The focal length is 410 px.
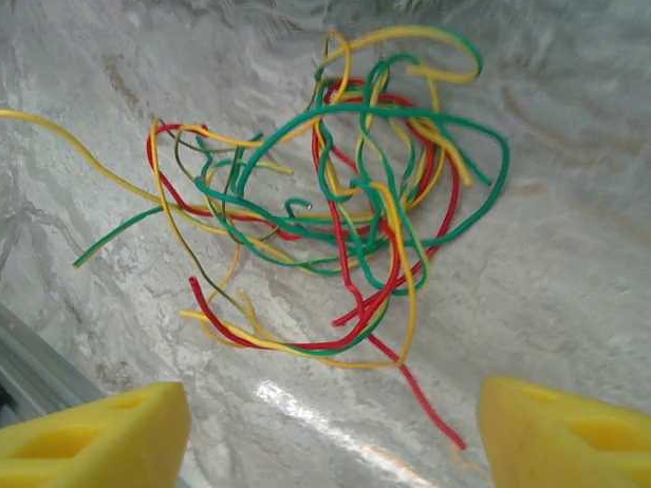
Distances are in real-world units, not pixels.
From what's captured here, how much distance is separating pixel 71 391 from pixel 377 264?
0.231 metres

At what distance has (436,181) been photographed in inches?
7.64

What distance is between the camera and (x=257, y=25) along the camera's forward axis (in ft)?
0.866

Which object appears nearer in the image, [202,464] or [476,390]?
[476,390]

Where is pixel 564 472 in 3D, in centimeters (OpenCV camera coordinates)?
(3.6, 3.5, 6.2)

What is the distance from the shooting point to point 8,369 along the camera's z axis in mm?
316

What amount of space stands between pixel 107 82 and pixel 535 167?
1.039ft

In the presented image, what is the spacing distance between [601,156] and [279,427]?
0.191 meters

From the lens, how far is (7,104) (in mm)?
390

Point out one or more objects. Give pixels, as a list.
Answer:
- cables (338, 201)

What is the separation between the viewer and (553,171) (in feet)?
0.567

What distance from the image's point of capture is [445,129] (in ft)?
0.635

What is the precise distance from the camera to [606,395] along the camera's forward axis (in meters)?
0.152

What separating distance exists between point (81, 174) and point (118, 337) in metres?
0.136

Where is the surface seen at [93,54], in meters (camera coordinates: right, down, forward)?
(-0.193, -0.158, 0.341)

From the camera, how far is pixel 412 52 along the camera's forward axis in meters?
0.212

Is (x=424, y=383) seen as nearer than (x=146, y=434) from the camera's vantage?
No

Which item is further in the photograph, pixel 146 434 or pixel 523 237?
pixel 523 237
